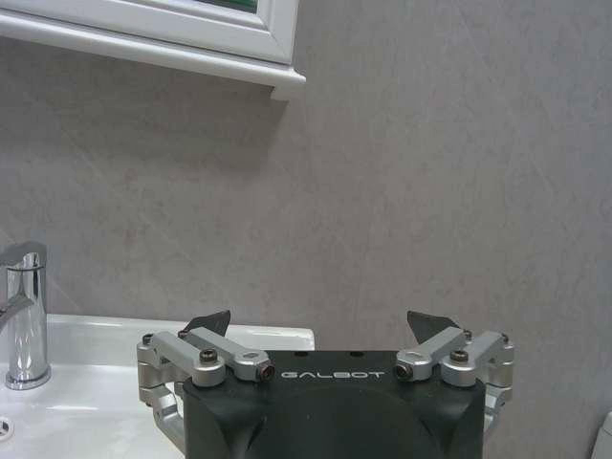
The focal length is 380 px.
<question>Where along the depth axis is the spot at pixel (52,129), counting from the camera?</question>
<answer>51.9 cm</answer>
<question>please estimate depth for the spot at pixel (409,122)</question>
<answer>61.8 cm</answer>
<question>What's the range from the camera to the spot at pixel (601,321)?</question>
<answer>77.1 cm</answer>
<question>Estimate depth: the spot at pixel (70,397).</question>
<answer>49.0 cm</answer>
